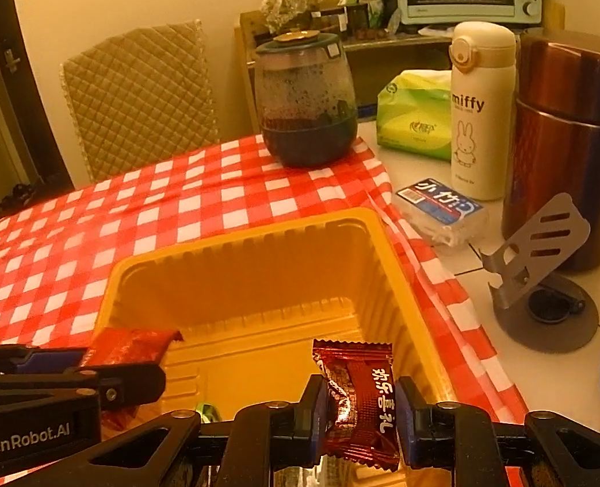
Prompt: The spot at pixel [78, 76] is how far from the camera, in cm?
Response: 105 cm

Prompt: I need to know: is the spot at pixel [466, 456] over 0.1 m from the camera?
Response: no

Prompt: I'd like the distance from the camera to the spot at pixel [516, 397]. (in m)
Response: 0.24 m

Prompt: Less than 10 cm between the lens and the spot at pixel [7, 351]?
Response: no

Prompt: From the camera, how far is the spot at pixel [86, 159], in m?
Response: 1.16 m

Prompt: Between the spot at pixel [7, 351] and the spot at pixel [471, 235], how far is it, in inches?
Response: 14 in

